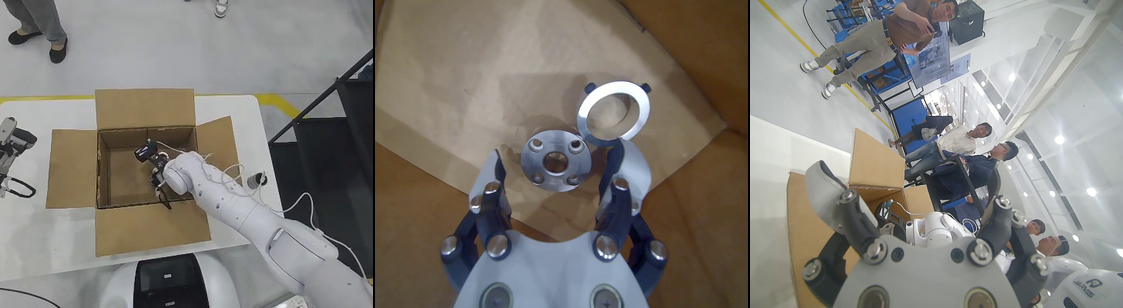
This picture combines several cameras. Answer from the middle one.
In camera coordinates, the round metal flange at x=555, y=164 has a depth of 126 millimetres.
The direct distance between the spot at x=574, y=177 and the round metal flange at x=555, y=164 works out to 20 millimetres.
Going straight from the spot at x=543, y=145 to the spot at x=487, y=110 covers 58 millimetres.
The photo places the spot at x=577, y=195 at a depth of 155 millimetres.
